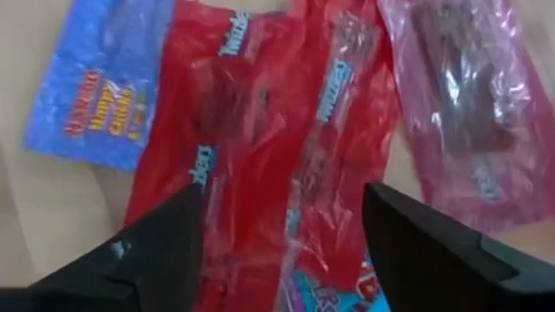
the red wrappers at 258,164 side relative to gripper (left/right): Left
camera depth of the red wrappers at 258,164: 13.3 cm
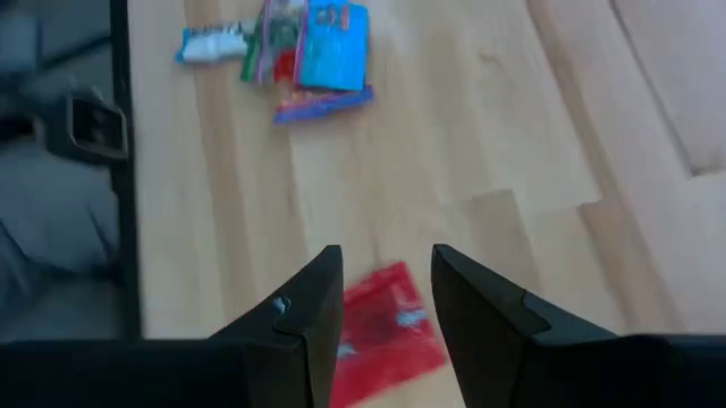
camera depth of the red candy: 21.7 cm
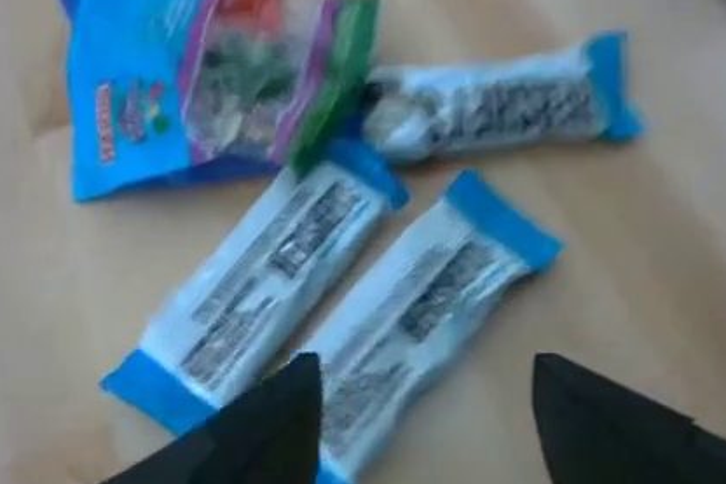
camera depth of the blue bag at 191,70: 15.3 cm
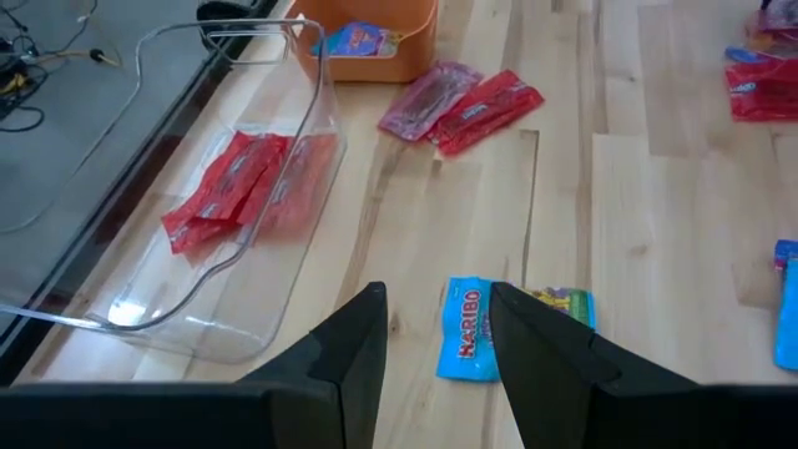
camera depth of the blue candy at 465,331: 26.4 cm
